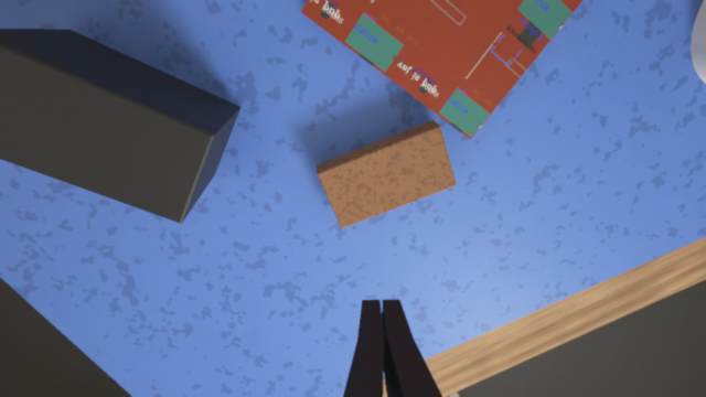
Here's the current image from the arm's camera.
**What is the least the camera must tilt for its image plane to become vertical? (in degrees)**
66 deg.

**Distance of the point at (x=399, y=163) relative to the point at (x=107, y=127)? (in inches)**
6.2 inches.

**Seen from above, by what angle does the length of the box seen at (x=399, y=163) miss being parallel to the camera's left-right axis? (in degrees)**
20 deg.

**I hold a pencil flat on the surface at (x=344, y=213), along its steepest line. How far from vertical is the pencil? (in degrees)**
90 deg.

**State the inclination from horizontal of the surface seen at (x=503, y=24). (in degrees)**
0 deg.

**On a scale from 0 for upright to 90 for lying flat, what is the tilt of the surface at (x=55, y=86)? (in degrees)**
90 deg.

